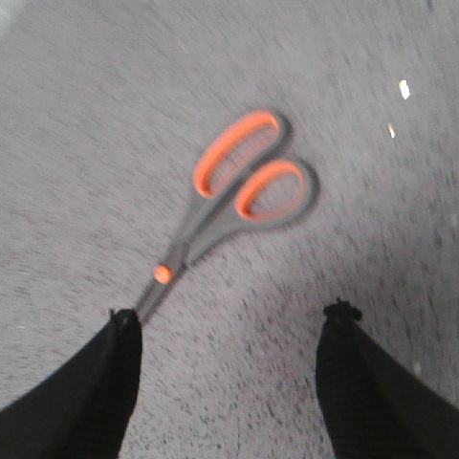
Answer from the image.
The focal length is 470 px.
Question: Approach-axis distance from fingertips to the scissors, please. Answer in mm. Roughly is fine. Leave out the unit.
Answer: 173

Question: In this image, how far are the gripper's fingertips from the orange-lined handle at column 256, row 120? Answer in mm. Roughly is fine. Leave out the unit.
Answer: 184

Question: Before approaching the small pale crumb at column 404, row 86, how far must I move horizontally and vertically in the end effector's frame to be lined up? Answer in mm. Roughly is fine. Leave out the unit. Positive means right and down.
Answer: (+94, -45)

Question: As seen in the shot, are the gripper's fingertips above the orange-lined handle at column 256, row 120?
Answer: no

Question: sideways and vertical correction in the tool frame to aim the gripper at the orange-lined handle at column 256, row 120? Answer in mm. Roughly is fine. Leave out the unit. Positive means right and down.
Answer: (+18, -24)

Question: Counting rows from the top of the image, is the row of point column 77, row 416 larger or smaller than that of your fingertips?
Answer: larger

